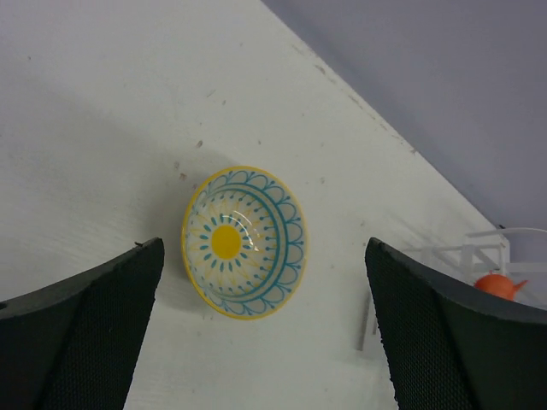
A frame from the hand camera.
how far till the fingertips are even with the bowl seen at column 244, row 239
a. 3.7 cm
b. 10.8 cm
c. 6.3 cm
b.

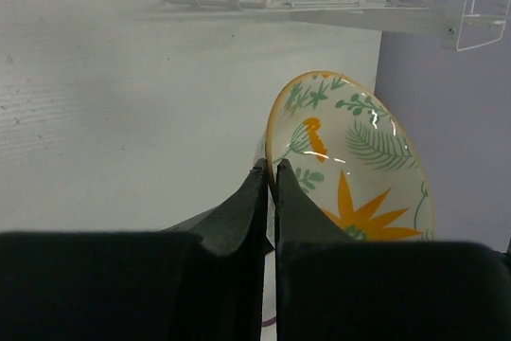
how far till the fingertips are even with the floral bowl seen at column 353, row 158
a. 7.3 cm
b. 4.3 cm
b.

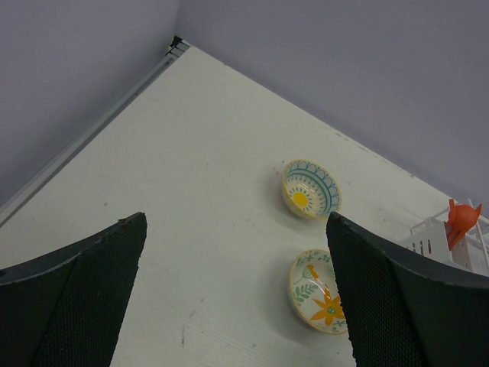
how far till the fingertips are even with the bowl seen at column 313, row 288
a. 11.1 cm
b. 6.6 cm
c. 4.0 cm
a.

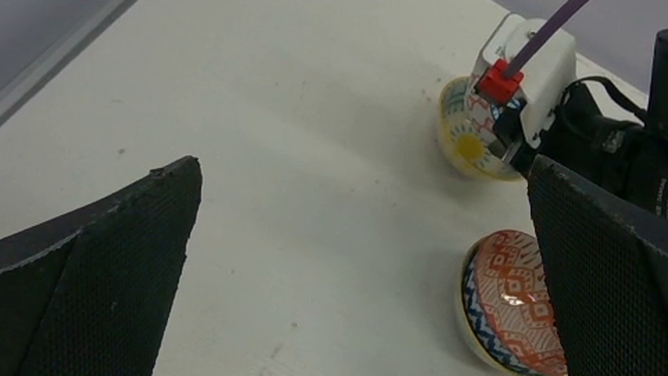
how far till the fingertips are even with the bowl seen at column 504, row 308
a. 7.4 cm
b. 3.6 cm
a.

